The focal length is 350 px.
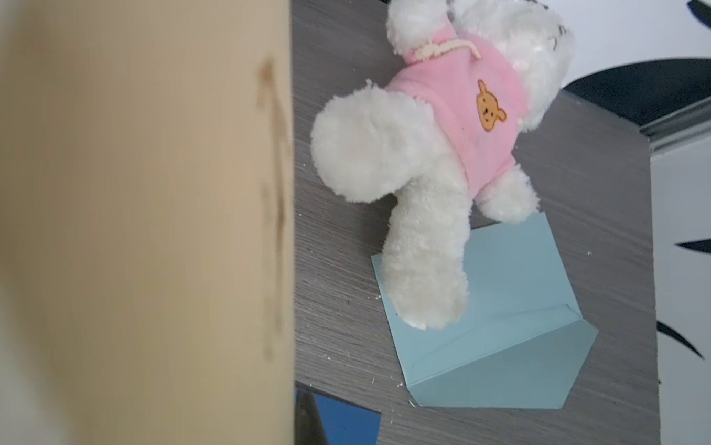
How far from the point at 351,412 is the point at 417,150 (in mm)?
202

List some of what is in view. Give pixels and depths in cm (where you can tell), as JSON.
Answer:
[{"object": "open tan envelope", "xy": [152, 218]}, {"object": "light blue envelope", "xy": [486, 321], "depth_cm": 36.8}]

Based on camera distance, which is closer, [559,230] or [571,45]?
[571,45]

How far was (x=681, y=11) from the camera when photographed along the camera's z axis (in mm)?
420

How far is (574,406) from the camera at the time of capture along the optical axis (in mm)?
390

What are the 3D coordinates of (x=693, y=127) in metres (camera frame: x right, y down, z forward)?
(0.435, -0.118, 0.536)

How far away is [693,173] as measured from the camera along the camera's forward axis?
54.9 cm

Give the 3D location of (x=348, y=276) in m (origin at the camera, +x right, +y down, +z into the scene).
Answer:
(-0.009, 0.046, 0.324)

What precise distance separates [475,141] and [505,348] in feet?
0.625

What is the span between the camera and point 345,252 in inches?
12.90

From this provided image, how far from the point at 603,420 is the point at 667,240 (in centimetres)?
25.9

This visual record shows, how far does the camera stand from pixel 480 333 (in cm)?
36.2

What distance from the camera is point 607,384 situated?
1.356ft

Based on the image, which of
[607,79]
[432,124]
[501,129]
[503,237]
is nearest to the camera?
[432,124]

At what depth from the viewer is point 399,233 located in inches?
10.79

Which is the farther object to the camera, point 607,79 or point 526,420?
point 607,79

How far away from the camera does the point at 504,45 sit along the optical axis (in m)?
0.317

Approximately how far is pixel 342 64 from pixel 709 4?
0.371m
